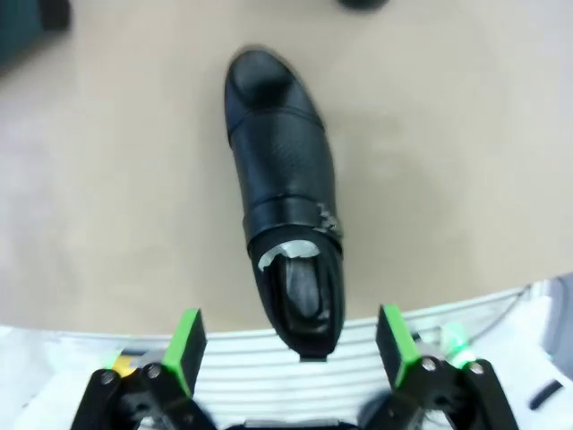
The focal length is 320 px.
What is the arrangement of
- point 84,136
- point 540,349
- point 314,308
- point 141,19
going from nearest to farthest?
1. point 314,308
2. point 141,19
3. point 84,136
4. point 540,349

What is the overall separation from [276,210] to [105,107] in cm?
23.2

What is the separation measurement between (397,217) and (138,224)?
0.901ft

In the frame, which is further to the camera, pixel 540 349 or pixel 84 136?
pixel 540 349

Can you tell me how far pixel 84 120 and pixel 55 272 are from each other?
8.18 inches

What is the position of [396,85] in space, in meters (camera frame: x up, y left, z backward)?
(0.131, -0.105, -0.279)

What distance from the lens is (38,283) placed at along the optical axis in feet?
1.20

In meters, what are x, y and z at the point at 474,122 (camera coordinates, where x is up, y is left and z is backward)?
(0.102, -0.191, -0.282)

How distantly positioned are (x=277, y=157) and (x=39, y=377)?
2.038 feet

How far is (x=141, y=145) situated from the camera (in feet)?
1.01

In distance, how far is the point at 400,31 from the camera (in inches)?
10.41

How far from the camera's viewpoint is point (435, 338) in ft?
1.58

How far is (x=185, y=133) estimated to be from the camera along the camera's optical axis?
11.91 inches

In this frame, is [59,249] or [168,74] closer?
[168,74]

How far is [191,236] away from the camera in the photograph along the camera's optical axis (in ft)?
1.08

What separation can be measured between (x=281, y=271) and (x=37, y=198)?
0.34 metres

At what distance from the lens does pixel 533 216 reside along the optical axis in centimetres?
30.1

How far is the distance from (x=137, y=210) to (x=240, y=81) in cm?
17.7

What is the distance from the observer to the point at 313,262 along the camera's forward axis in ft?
0.77

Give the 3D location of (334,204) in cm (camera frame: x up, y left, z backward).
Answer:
(1.5, -3.9, -26.3)

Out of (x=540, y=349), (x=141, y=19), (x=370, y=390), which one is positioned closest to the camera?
(x=141, y=19)

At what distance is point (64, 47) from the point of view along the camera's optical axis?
280mm

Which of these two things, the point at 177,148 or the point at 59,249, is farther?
the point at 59,249
